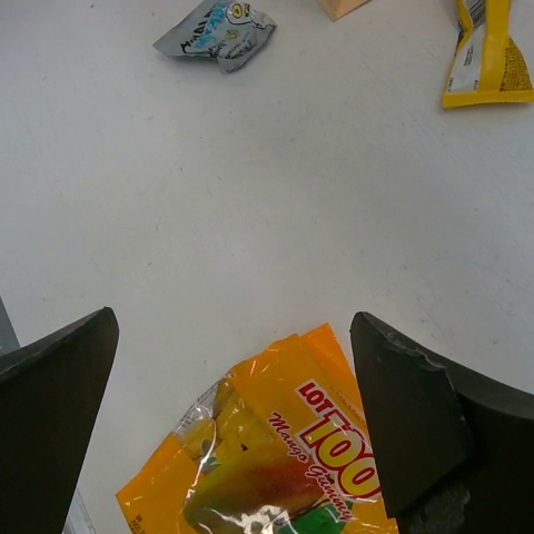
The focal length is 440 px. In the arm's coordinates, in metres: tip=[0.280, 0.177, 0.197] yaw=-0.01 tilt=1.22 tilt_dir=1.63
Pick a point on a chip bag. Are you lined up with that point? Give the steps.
Chip bag: at (285, 467)
Spot straight below the gripper: (280, 364)
Error right in the image ≈ 0.001 m
Error up in the image ≈ -0.058 m
Image right, in the arm's axes = (cos(yaw), sin(yaw)) = (cos(-0.01), sin(-0.01)) = (1.000, -0.010)
Image up, in the arm's axes = (-sin(yaw), cos(yaw)) = (0.010, 1.000)
Move = error right × image right + error up × image up = 0.001 × (1.000, -0.010) + (-0.058) × (0.010, 1.000) = (0.000, -0.058) m
Target = tip + move = (0.280, 0.177) + (0.000, -0.058) = (0.280, 0.119) m
Length of the move = √(0.000² + (-0.058)²) = 0.058 m
Lined up (within 0.02 m)? 0.058 ≥ 0.02, so no
